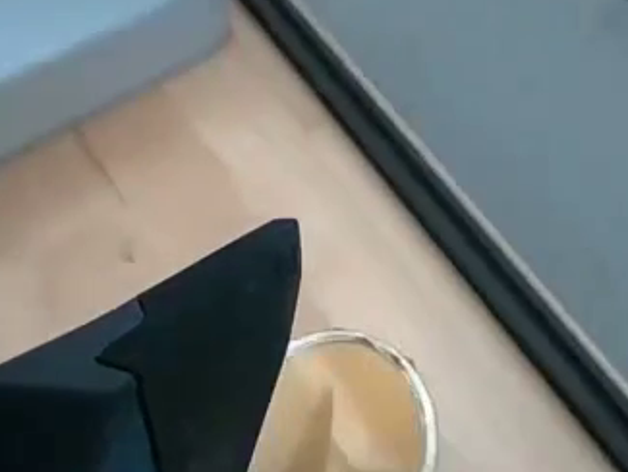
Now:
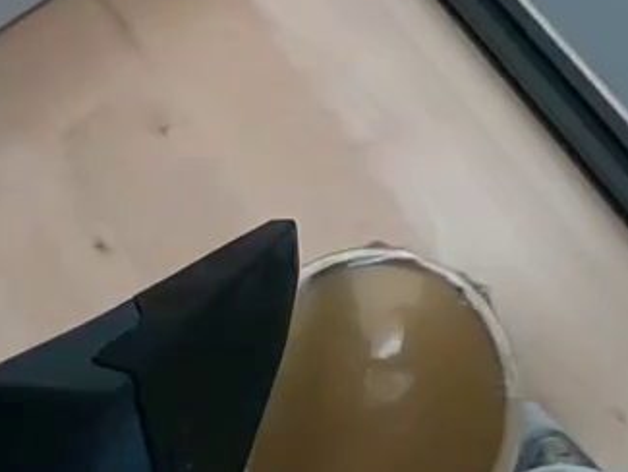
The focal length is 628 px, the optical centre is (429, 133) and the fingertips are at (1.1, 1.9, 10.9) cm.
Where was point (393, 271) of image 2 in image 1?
[351, 348]
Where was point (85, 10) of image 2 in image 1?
[66, 155]
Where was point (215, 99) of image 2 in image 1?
[179, 235]
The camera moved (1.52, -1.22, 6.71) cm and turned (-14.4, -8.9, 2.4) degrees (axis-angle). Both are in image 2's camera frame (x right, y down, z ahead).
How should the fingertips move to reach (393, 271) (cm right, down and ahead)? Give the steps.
In image 1: (351, 348)
Lens distortion: small
Corrected for the turn = (351, 348) rotated by (14.4, 8.9, -2.4) degrees = (456, 182)
Shift in y = 182 - 271 = -89 px
Pixels from centre = 182 - 133 = 49 px
Depth = (focal length * move down - pixels from centre * move ahead) / shift = (628 * (-1.22) - 49 * 6.71) / (-89) = (-766.16 - 328.79) / (-89) = -1094.95 / (-89) = 12.3 cm
Right of the camera = (x - centre x) * depth / focal length = (393 - 429) * 12.3 / 628 = -0.7 cm
Down from the camera = (y - centre y) * depth / focal length = (271 - 133) * 12.3 / 628 = 2.7 cm
From the fingertips = (right, down, depth) - fingertips = (-0.7, 2.7, 12.3) - (1.1, 1.9, 10.9) = (-1.8, 0.8, 1.4) cm
Between the fingers? maybe
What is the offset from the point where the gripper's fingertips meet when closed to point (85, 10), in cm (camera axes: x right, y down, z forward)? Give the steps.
In image 1: (66, 155)
Lens distortion: small
Corrected for the turn = (66, 155) rotated by (14.4, 8.9, -2.4) degrees = (179, 12)
Shift in x = 179 - 85 = 94 px
Pixels from centre = 179 - 429 = -250 px
Depth = (focal length * move right - pixels from centre * move ahead) / shift = (628 * 1.52 - (-250) * 6.71) / 94 = (954.56 - (-1677.5)) / 94 = 2632.06 / 94 = 28.0 cm
Right of the camera = (x - centre x) * depth / focal length = (85 - 429) * 28.0 / 628 = -15.3 cm
Down from the camera = (y - centre y) * depth / focal length = (10 - 133) * 28.0 / 628 = -5.5 cm
From the fingertips = (right, down, depth) - fingertips = (-15.3, -5.5, 28.0) - (1.1, 1.9, 10.9) = (-16.4, -7.4, 17.1) cm
Between the fingers? no
